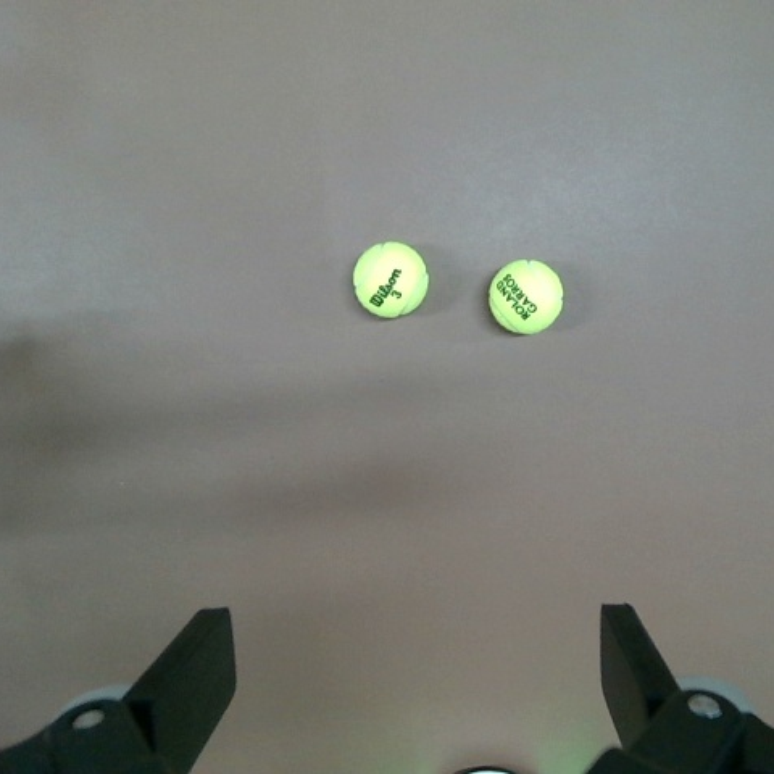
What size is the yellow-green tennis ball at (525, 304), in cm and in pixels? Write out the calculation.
Actual span ≈ 6.5 cm
Endpoints: (525, 260), (525, 332)
Span in the image = 332 − 260 = 72 px
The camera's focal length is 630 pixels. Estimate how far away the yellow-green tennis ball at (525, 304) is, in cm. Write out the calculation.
Distance from the camera = focal length × actual span / span in the image = 630 × 6.5 / 72 = 56.9 cm
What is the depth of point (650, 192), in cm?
59.8
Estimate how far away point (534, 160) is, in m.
0.592
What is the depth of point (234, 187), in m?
0.595
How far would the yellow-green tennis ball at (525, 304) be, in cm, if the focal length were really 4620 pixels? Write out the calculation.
Distance from the camera = focal length × actual span / span in the image = 4620 × 6.5 / 72 = 417.1 cm
